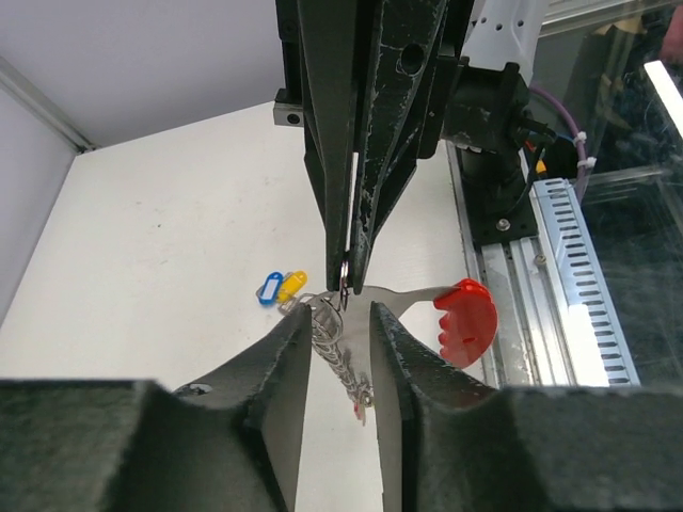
| camera-to-blue tag at (x=270, y=288) distance | 51.7 centimetres. |
| camera-to-yellow tag at (x=294, y=284) distance | 51.1 centimetres. |
| camera-to-spot at pixel (x=30, y=334) distance | 61.6 centimetres. |
| camera-to-spot at pixel (x=226, y=38) distance | 67.0 centimetres. |
